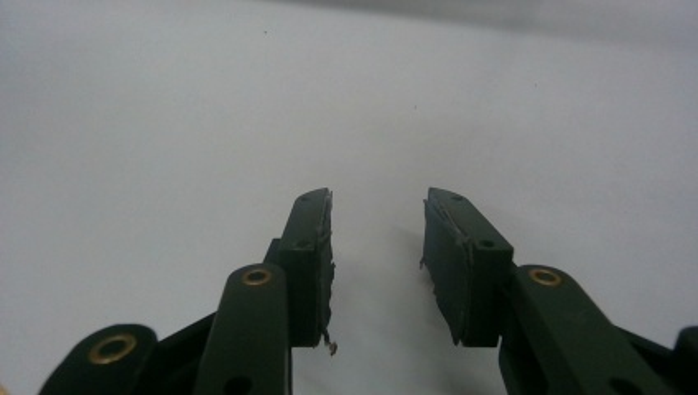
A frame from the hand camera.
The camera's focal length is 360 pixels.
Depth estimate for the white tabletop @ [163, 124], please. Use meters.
The camera is 0.181 m from the white tabletop @ [163, 124].

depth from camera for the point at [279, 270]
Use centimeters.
Its depth is about 7.2 cm.

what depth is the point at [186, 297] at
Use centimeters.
12.8 cm or so.

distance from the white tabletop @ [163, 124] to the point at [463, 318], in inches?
Estimated: 6.7 in.

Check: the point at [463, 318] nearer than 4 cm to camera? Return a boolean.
false

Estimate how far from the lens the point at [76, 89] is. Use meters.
Roughly 0.212 m.

